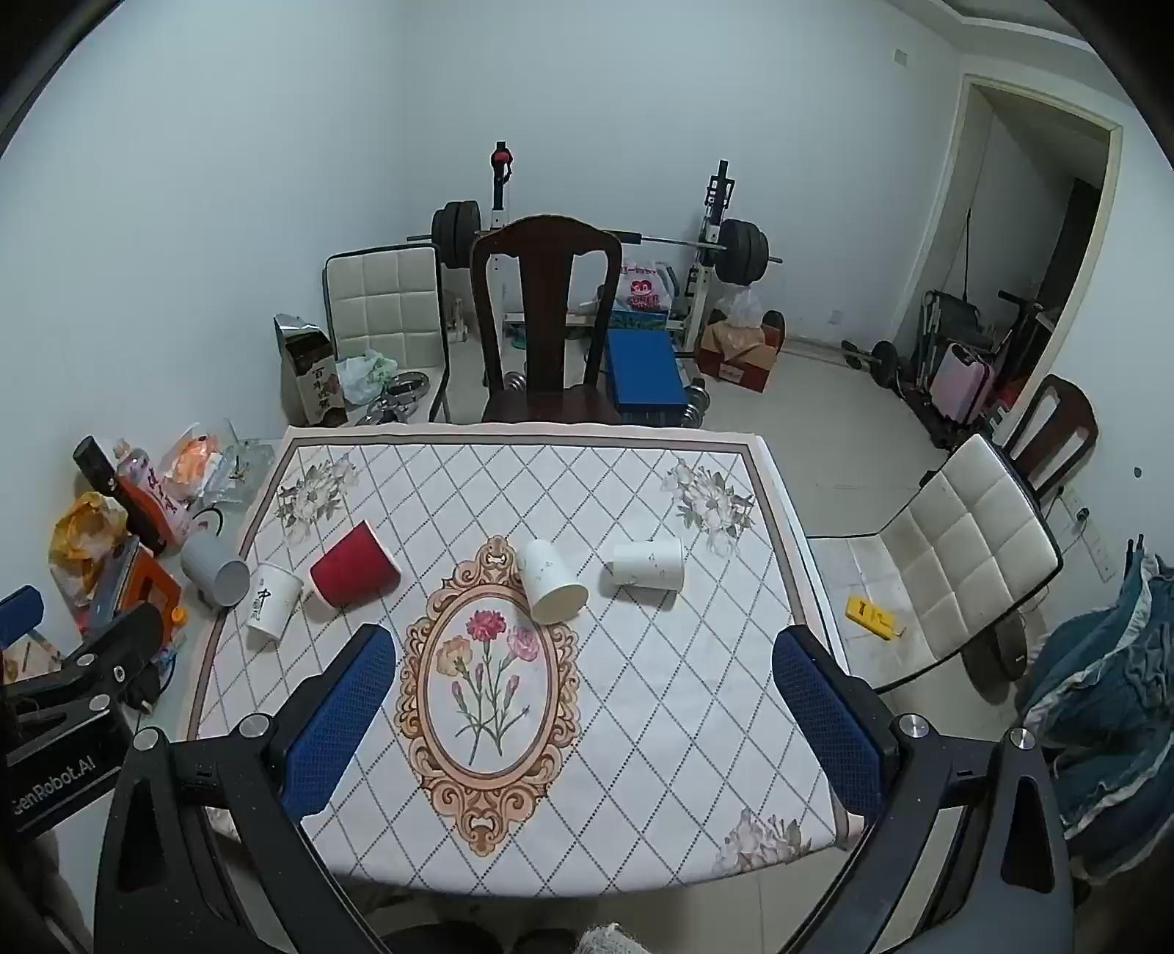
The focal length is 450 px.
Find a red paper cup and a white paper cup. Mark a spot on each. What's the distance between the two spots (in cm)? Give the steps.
Red paper cup: at (356, 568), depth ≈ 51.7 cm
White paper cup: at (556, 594), depth ≈ 52.0 cm
Offset across the image ≈ 25.5 cm
Depth offset = 52.0 − 51.7 = 0.3 cm
Straight-line distance = √(offset across the image² + depth offset²) = √(25.5² + 0.3²) = 25.5 cm
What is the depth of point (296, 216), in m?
0.94
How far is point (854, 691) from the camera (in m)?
0.08
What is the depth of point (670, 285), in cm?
211.8
